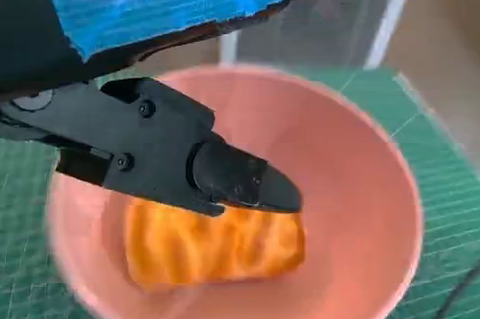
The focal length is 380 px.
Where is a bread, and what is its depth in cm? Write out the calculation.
Position in the image: (213, 244)
Opposite edges: (124, 243), (304, 258)
Apparent span = sqrt((304 - 124)**2 + (258 - 243)**2) = 181 px
Physical span ~ 10.1 cm
Depth = focal length * physical span / apparent span = 380 * 10.1 / 181 = 21.2 cm
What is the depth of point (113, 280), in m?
0.173
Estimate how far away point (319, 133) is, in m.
0.291
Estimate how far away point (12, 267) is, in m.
0.239
